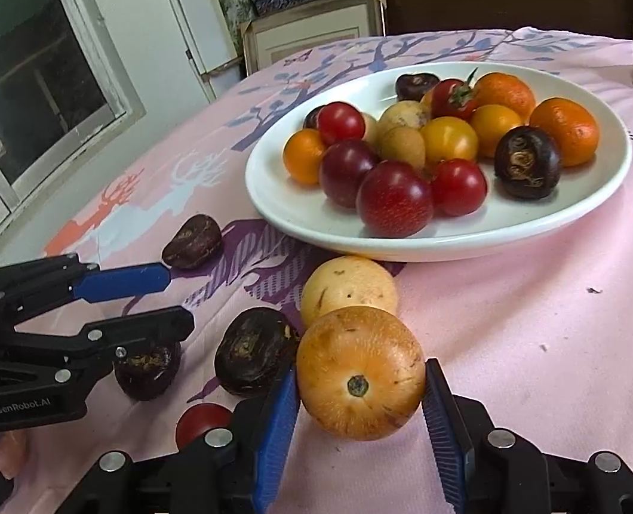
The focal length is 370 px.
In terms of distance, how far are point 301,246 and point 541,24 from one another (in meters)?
1.106

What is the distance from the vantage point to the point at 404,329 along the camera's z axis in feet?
0.362

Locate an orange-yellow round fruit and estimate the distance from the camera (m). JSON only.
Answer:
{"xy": [360, 374], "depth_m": 0.102}

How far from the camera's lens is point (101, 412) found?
0.588 ft

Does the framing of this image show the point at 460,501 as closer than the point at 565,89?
Yes

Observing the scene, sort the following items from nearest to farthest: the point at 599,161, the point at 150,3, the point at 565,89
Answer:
the point at 599,161
the point at 565,89
the point at 150,3

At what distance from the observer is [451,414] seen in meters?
0.081

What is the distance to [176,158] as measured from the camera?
16.31 inches

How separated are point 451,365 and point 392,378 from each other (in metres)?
0.047

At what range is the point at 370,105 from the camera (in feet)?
1.021

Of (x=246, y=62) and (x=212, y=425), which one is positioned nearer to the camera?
(x=212, y=425)

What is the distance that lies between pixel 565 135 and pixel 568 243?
65mm

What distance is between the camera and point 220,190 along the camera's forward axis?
31.9cm

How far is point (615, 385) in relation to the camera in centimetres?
9.8

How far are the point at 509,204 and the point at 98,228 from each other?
0.390 metres

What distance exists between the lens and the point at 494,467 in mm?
64

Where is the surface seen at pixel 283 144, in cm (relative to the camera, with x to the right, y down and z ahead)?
(-2.7, -9.0, 28.4)

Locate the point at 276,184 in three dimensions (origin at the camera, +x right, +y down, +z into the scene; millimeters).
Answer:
(-28, -49, 245)
